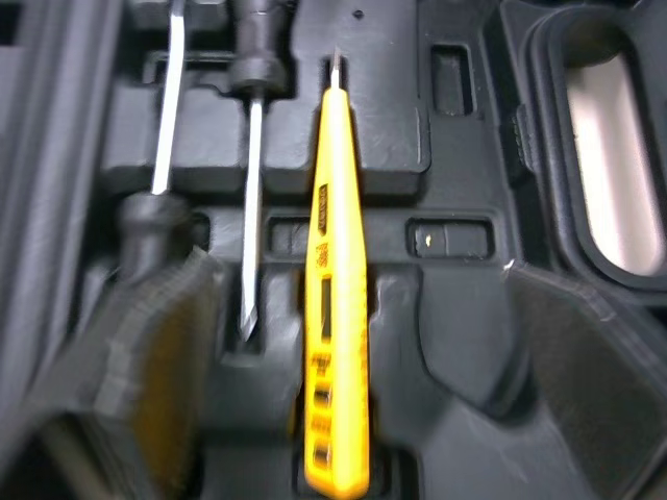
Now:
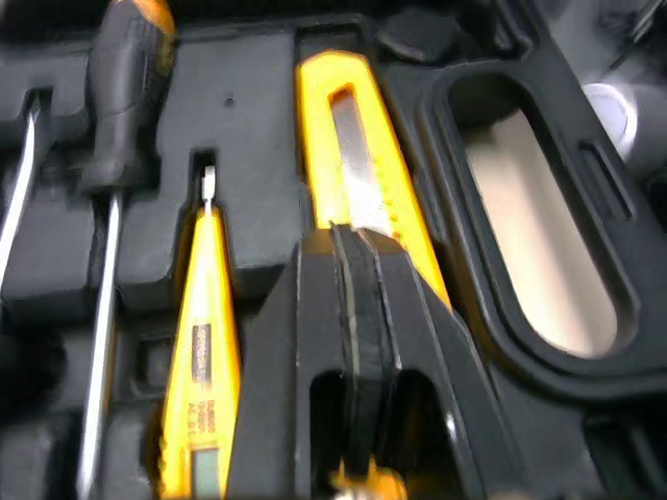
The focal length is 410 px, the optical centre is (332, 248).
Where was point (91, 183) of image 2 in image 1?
[239, 74]
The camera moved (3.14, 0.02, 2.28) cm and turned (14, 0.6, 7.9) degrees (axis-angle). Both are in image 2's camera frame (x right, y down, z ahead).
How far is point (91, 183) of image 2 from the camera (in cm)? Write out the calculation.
Match in image 1: (239, 74)
Lens distortion: small
With the camera's turn undone = (239, 74) rotated by (-14, -0.6, -7.9) degrees = (226, 196)
Parallax in x = 226 - 91 = 135 px
Pixels from centre = 226 - 332 = -106 px
Depth = (focal length · move right - pixels from centre · move ahead) / parallax = (410 · 3.14 - (-106) · 2.28) / 135 = (1287.4 - (-241.68)) / 135 = 1529.08 / 135 = 11.3 cm
